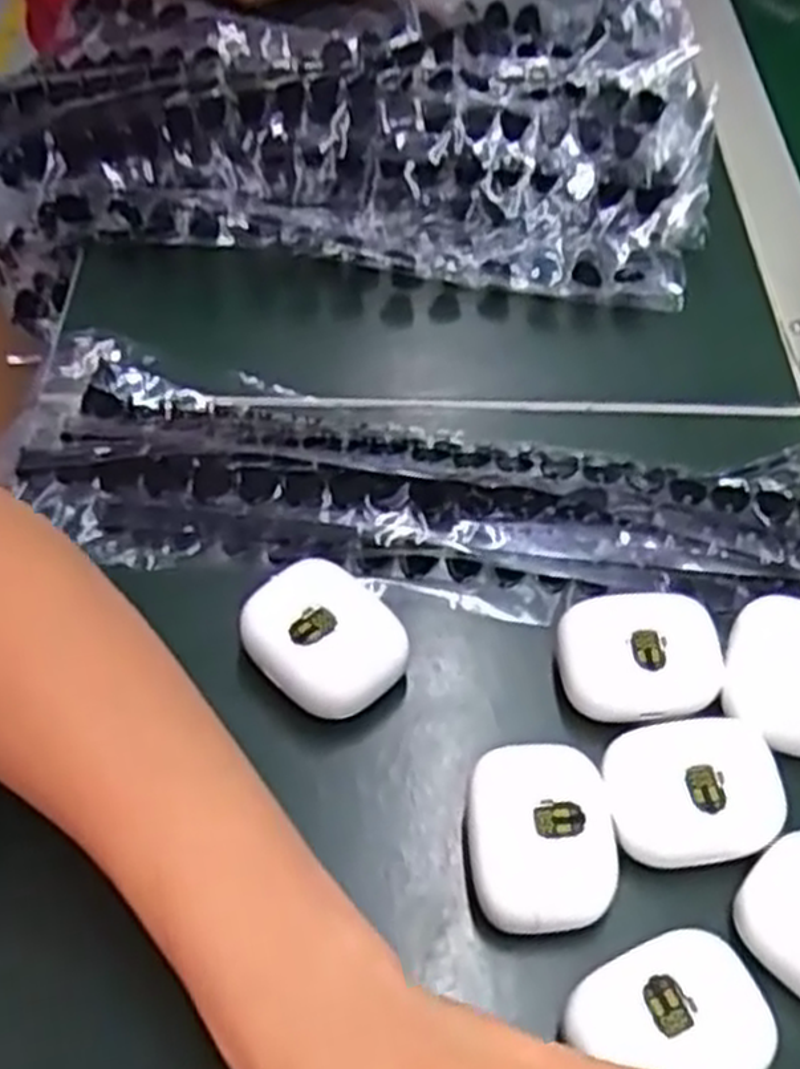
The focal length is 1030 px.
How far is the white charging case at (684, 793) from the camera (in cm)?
34.8
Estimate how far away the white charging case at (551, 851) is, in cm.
33.8
